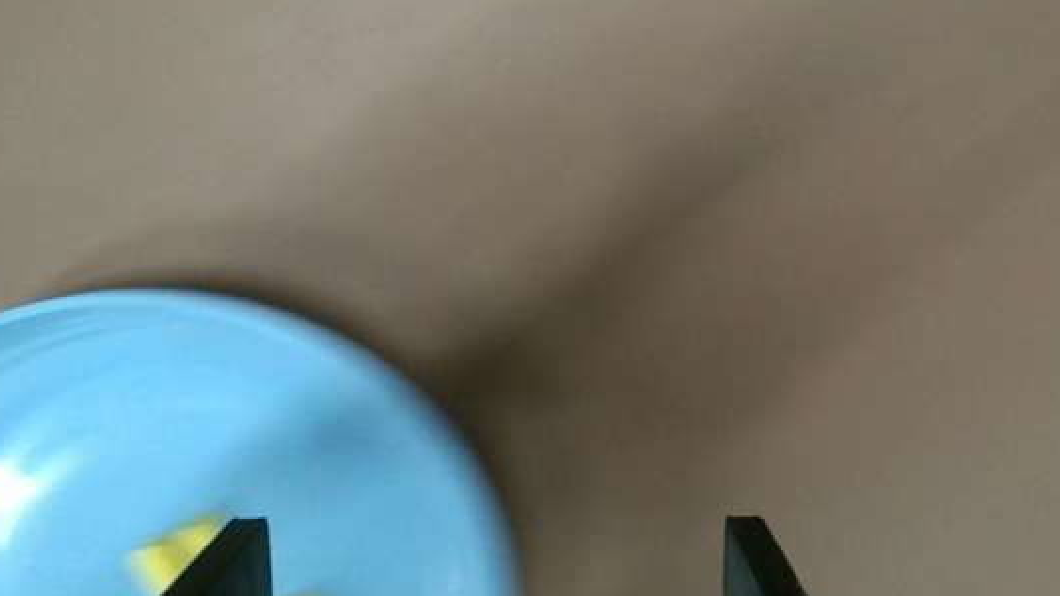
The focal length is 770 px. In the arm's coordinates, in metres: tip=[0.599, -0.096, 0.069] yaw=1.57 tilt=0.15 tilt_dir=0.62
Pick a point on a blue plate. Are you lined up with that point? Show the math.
Blue plate: at (92, 430)
Spot straight below the gripper: (494, 392)
Error right in the image ≈ -0.117 m
Error up in the image ≈ -0.003 m
Image right, in the arm's axes = (cos(yaw), sin(yaw)) = (cos(1.57), sin(1.57)) = (0.001, 1.000)
Image up, in the arm's axes = (-sin(yaw), cos(yaw)) = (-1.000, 0.001)
Move = error right × image right + error up × image up = -0.117 × (0.001, 1.000) + (-0.003) × (-1.000, 0.001) = (0.003, -0.117) m
Target = tip + move = (0.599, -0.096) + (0.003, -0.117) = (0.602, -0.213) m
Length of the move = √(0.003² + (-0.117)²) = 0.117 m
Lined up (within 0.02 m)? 0.117 ≥ 0.02, so no
